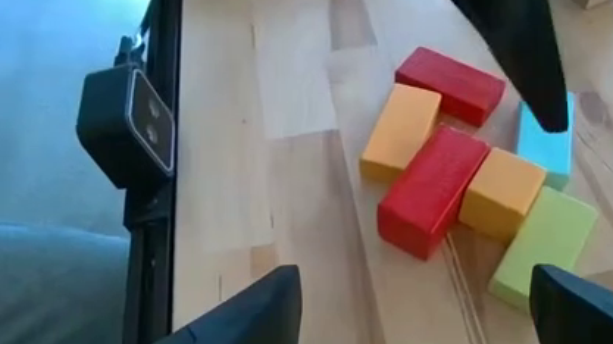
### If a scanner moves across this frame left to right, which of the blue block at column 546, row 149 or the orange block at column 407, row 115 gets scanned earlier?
the orange block

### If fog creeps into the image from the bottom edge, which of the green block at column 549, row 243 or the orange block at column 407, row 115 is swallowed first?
the green block

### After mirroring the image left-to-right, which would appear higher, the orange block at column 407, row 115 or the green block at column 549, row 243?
the orange block

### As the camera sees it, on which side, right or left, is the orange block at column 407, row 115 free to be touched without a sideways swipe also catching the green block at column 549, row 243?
left

